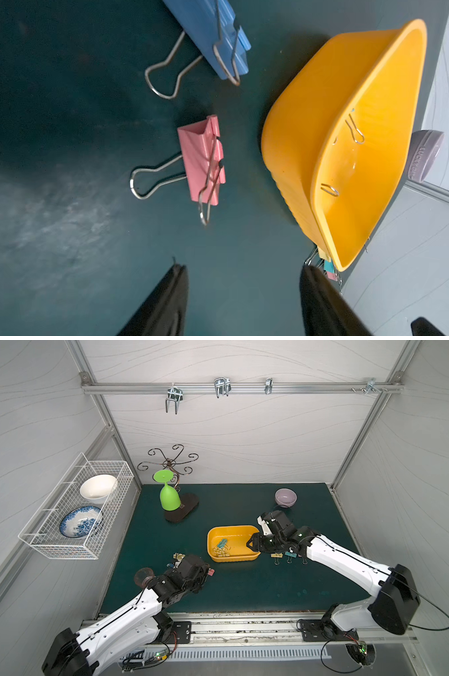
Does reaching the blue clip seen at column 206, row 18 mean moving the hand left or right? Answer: left
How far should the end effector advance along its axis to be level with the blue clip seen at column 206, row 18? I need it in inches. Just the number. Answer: 2.5
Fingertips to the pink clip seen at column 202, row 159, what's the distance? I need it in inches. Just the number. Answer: 2.7
